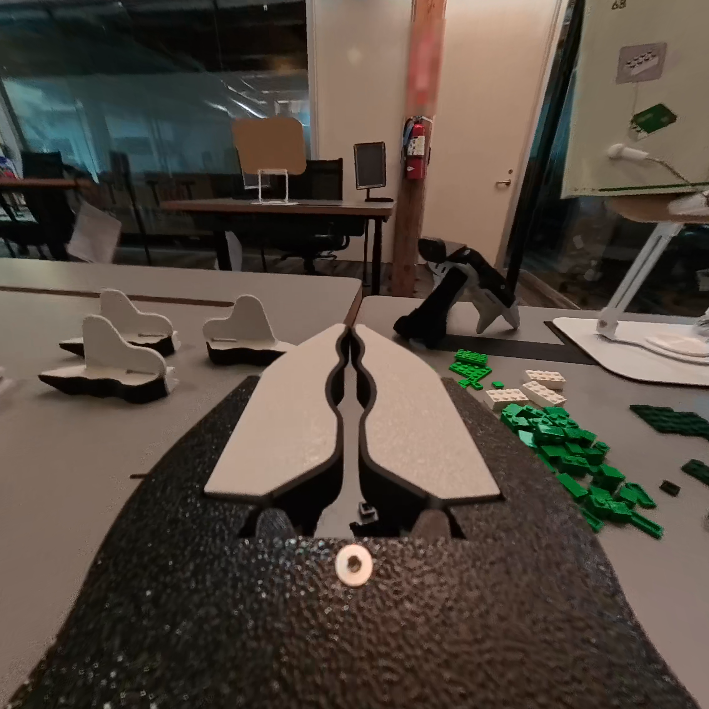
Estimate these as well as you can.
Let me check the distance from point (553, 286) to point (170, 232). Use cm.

My estimate is 460 centimetres.

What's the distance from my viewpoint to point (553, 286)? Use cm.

Looks like 298 centimetres.

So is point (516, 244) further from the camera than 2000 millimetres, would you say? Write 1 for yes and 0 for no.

0

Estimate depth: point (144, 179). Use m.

3.81 metres, roughly.

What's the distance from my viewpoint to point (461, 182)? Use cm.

Approximately 330 centimetres.

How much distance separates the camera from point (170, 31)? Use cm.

It's roughly 306 centimetres from the lens.

